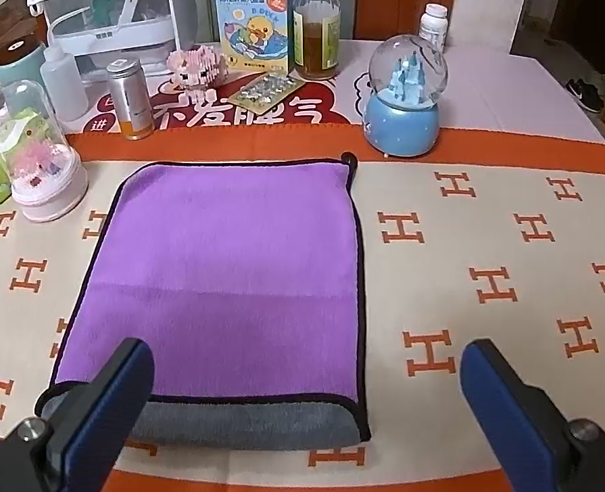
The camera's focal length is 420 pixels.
Check: the tablecloth at pixel column 543, row 288 nearer than 23 centimeters to camera?
A. No B. Yes
Answer:
A. No
Between the tablecloth at pixel column 543, row 288 and pixel column 116, row 297, how far is it?
A. 7.1 centimeters B. 13.2 centimeters C. 45.4 centimeters D. 24.5 centimeters
Answer:
C. 45.4 centimeters
Give the depth of pixel column 67, row 42 relative to the camera.
A. 20.9 centimeters B. 34.3 centimeters C. 56.5 centimeters
Answer:
C. 56.5 centimeters
Could you estimate how far pixel column 480, row 395 is from the camera?
A. 5.6 centimeters B. 10.5 centimeters
Answer:
B. 10.5 centimeters
